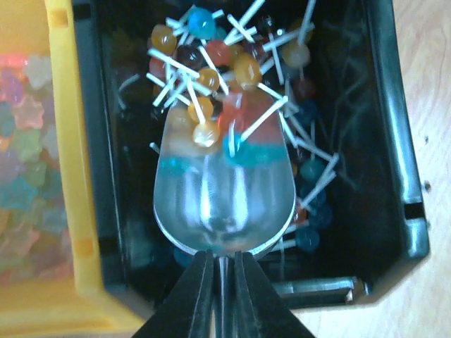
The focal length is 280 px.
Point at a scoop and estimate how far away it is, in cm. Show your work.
Pixel: (224, 207)
Endpoints: (156, 177), (295, 192)
Apparent size = sqrt((295 - 156)^2 + (192 - 177)^2) = 140 px
Actual size: about 6.0 cm
Distance from the camera = focal length * actual size / apparent size = 280 * 6.0 / 140 = 12.0 cm
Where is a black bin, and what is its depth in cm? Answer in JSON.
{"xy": [376, 241], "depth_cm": 11.2}
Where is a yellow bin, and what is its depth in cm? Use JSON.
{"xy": [38, 308], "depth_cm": 13.7}
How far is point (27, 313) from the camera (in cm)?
13.7
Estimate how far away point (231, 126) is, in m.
0.135
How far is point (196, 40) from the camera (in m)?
0.156
